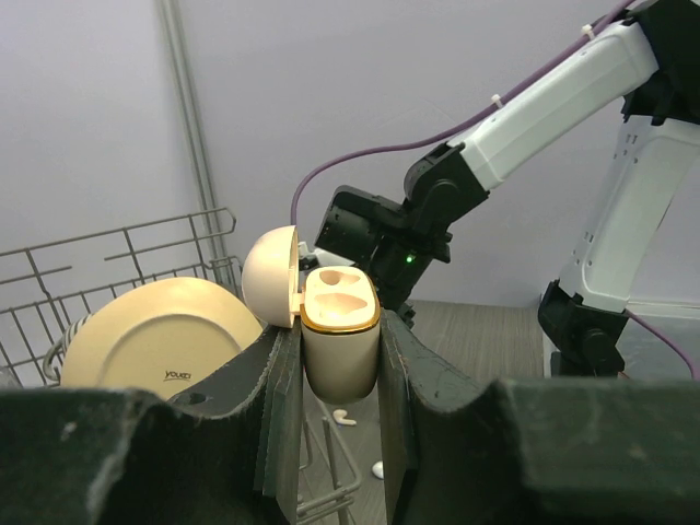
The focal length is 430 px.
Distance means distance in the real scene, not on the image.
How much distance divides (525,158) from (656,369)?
390mm

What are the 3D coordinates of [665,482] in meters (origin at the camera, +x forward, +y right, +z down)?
(0.030, 0.022, 0.015)

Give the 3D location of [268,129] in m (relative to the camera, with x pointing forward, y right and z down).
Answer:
(0.888, -0.171, -0.281)

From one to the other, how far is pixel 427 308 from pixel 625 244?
41.5cm

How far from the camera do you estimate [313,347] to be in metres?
0.12

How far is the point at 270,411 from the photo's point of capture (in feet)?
0.26

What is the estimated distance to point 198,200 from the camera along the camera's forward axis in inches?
38.85

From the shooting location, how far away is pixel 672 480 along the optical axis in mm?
30

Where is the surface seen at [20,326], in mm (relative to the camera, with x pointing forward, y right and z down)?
(592, -462, 86)

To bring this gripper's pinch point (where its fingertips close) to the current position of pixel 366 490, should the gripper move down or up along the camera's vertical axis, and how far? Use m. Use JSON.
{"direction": "down", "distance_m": 0.214}

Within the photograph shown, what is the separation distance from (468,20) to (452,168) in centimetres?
44.1

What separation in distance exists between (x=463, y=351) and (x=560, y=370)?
0.558ft

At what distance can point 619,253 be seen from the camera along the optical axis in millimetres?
432

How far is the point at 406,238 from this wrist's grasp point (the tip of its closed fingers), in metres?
0.29

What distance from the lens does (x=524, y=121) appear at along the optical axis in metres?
0.38

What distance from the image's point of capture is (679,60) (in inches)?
13.70

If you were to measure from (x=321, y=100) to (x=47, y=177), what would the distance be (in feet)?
1.59

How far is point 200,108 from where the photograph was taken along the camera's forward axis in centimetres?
92.7

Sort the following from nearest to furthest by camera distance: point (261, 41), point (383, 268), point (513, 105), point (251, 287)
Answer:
point (251, 287), point (513, 105), point (383, 268), point (261, 41)

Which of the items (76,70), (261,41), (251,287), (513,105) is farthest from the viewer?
(261,41)

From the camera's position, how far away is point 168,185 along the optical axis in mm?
905

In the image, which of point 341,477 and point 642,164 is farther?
point 341,477

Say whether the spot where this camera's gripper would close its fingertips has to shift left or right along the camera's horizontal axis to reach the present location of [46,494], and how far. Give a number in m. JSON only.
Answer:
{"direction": "left", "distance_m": 0.017}

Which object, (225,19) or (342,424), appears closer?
(342,424)

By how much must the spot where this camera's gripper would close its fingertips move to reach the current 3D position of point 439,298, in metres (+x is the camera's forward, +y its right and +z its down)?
(0.737, 0.185, 0.050)

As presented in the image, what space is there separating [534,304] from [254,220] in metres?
0.62

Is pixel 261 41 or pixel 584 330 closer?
pixel 584 330
